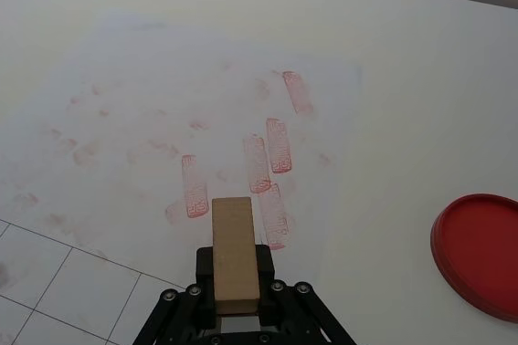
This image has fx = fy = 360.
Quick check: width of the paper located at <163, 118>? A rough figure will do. About 21cm.
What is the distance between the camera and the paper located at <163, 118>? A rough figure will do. About 23cm.
